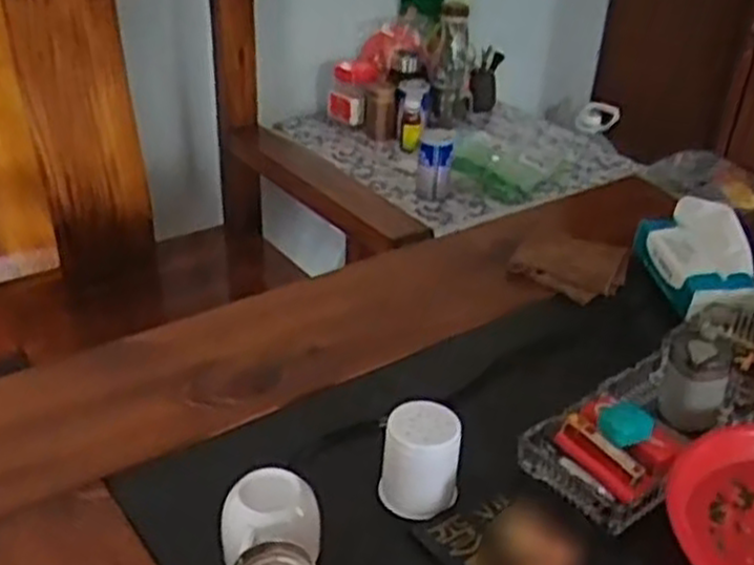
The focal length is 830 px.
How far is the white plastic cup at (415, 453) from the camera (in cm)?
72.1
